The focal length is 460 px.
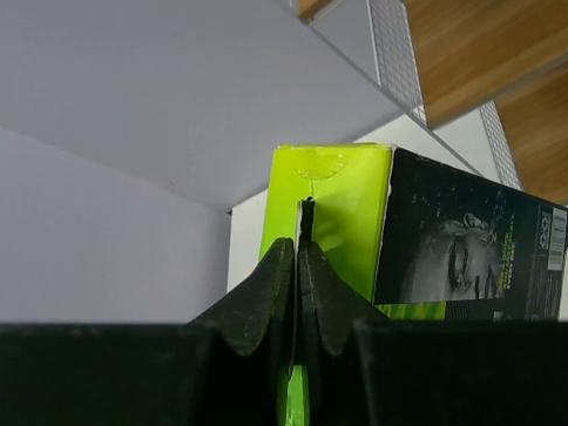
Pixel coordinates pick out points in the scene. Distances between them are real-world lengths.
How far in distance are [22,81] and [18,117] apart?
0.103 m

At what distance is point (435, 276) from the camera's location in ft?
0.544

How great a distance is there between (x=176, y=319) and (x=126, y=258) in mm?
157

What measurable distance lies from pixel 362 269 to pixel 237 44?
57.8cm

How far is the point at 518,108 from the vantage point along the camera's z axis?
611 millimetres

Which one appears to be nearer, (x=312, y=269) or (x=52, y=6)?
(x=312, y=269)

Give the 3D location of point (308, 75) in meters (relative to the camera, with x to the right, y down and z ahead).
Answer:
(0.038, -0.214, 0.710)

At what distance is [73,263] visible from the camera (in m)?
0.831

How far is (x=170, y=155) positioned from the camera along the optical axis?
0.905m

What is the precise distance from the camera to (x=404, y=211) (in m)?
0.149

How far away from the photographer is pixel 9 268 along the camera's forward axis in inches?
29.71

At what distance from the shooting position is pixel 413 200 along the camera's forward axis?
15.2cm

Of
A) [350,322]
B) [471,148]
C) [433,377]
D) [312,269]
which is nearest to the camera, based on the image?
[433,377]

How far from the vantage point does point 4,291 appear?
0.739m

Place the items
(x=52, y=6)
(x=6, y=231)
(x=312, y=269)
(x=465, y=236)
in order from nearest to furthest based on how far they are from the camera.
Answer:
1. (x=312, y=269)
2. (x=465, y=236)
3. (x=52, y=6)
4. (x=6, y=231)

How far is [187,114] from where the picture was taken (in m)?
0.793

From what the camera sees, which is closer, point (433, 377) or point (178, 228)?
point (433, 377)

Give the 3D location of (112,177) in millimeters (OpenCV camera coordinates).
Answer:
(-348, -72, 942)

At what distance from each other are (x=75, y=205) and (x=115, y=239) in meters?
0.097

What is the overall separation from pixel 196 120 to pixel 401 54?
0.453 metres

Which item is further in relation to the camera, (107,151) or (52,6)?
(107,151)

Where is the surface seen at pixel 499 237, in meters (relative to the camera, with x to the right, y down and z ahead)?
(0.094, 0.011, 0.199)

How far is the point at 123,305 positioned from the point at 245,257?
10.08 inches
